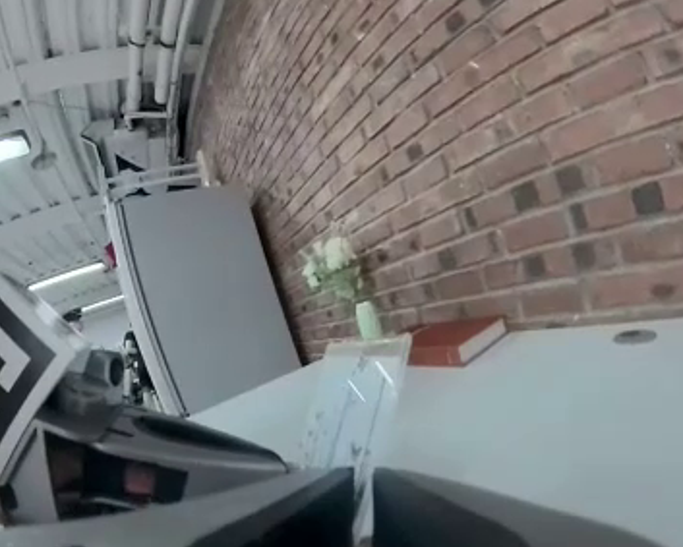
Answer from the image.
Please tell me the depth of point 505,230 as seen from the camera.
46.0 cm
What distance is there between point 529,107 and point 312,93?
62.3 cm
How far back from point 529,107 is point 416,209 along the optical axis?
22.8 cm
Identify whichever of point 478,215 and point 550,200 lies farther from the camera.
point 478,215
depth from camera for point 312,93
81.6 cm
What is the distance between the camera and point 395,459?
23.2 cm
